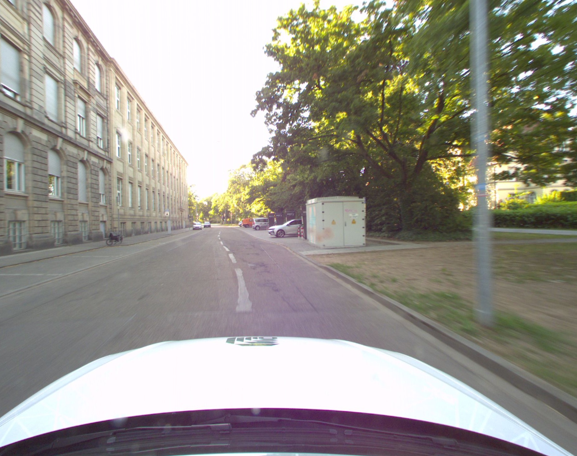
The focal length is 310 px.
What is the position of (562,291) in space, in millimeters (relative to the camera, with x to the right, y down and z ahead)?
(4376, 1000, 5769)

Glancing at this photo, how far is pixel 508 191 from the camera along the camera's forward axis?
41.7 metres

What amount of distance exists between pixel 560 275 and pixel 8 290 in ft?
39.2

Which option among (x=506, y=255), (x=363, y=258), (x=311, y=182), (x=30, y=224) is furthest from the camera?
(x=311, y=182)

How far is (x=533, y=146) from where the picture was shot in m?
15.7

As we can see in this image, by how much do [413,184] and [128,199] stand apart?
25512 mm

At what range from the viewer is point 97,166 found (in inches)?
889

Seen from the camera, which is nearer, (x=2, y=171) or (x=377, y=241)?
(x=2, y=171)

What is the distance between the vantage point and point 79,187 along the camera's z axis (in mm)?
20247

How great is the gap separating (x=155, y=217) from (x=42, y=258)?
1154 inches

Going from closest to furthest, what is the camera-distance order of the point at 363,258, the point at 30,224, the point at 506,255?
the point at 506,255
the point at 363,258
the point at 30,224

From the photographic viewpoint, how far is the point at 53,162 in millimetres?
17052

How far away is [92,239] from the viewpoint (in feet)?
70.0

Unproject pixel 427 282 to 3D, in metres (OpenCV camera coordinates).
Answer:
(2.84, 1.11, 7.03)

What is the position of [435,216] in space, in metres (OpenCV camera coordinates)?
(7.39, -0.62, 17.28)

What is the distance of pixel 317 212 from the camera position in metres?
16.0

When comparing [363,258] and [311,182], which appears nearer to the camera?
[363,258]

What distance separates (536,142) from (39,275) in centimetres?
2117

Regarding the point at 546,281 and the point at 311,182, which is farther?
the point at 311,182

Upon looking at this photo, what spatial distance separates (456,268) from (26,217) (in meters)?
18.5

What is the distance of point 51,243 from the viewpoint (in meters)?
16.0

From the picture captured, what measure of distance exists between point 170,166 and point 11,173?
41.0 meters

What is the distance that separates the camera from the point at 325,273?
8.76 meters
